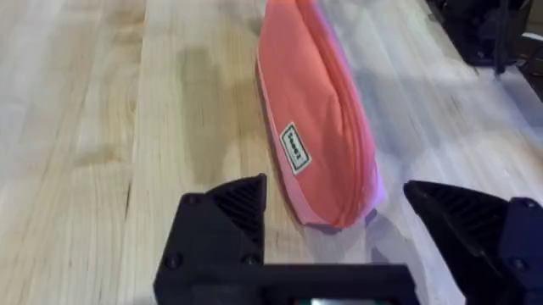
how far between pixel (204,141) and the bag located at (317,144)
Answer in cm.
about 10.9 cm
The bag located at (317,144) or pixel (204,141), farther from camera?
pixel (204,141)
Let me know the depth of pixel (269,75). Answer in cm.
about 26.9 cm
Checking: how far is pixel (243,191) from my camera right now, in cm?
about 16.2 cm
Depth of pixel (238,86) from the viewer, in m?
about 0.314 m
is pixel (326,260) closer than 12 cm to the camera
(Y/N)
N
